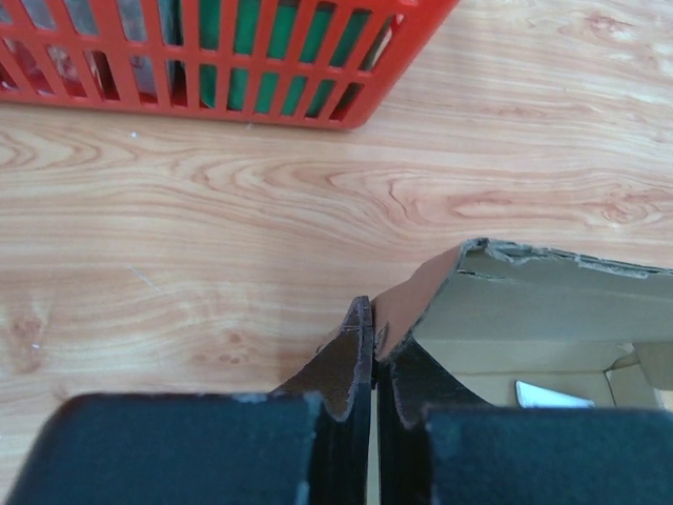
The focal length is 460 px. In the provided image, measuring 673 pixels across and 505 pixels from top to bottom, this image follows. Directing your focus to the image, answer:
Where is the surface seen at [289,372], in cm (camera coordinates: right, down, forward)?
(-2.4, 6.3, 23.9)

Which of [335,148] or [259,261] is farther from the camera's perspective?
[335,148]

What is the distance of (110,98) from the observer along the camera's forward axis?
245mm

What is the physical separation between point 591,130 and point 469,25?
0.425 ft

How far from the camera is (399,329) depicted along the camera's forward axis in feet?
0.334

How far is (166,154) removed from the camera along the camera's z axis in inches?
10.39

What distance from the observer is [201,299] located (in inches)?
9.53

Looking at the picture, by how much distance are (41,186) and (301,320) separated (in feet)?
0.486

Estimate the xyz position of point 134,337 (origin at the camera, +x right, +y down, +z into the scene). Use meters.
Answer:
(-0.098, 0.041, 0.229)

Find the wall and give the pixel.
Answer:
(420, 300)

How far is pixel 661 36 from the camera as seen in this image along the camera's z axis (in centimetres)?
41.4

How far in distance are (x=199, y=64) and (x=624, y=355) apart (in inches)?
11.20

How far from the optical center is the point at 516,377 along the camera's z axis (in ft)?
0.857

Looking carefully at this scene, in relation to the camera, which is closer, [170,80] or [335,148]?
[170,80]

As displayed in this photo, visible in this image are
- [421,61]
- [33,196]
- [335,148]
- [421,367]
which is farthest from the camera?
[421,61]

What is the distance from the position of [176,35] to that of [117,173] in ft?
0.282

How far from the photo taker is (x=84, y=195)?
0.247 m

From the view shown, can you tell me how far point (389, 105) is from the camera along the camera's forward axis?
31.1 cm
